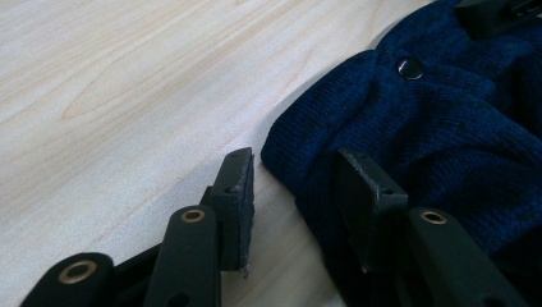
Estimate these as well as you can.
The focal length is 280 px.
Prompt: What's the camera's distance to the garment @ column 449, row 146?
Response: ~9.2 cm

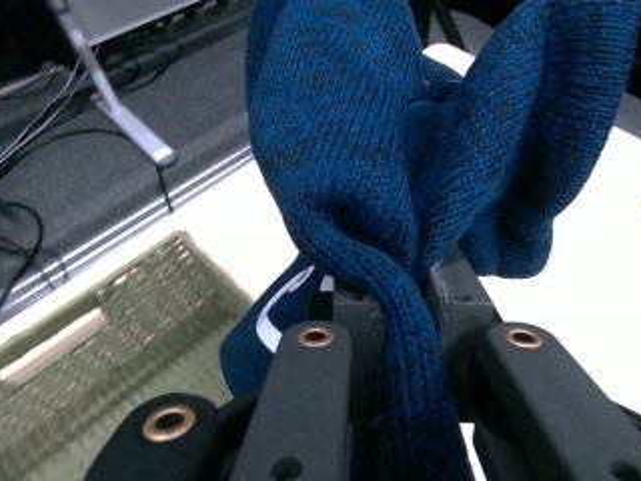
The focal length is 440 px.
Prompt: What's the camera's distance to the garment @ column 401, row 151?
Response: ~9.0 cm

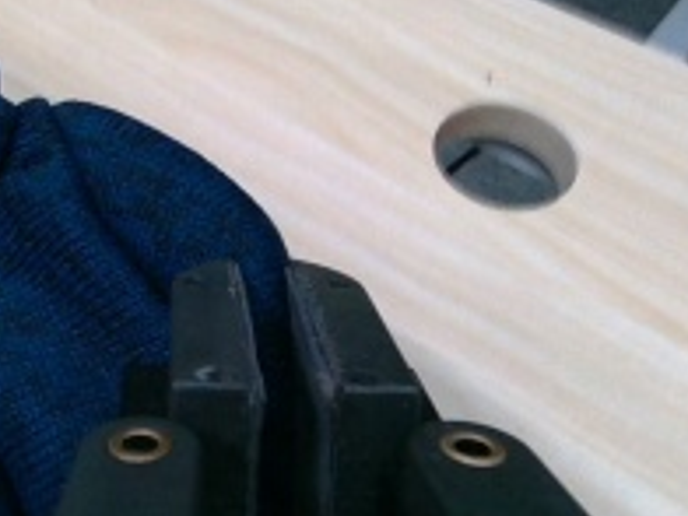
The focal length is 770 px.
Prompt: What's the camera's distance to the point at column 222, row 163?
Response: ~27.5 cm

